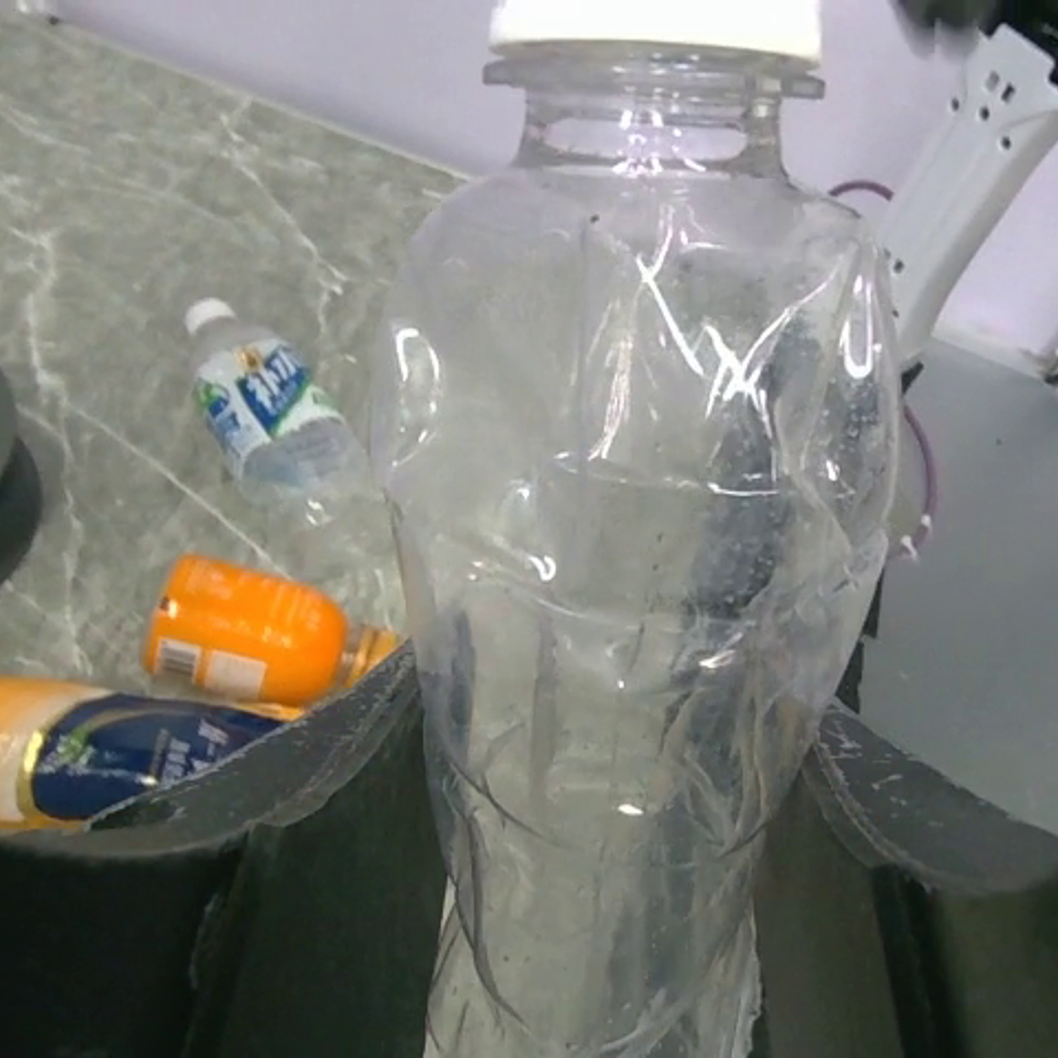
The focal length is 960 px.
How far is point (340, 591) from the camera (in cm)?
56.0
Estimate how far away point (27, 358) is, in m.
0.60
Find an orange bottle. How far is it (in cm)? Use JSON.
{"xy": [245, 633], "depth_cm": 47.0}
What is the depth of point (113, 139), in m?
0.75
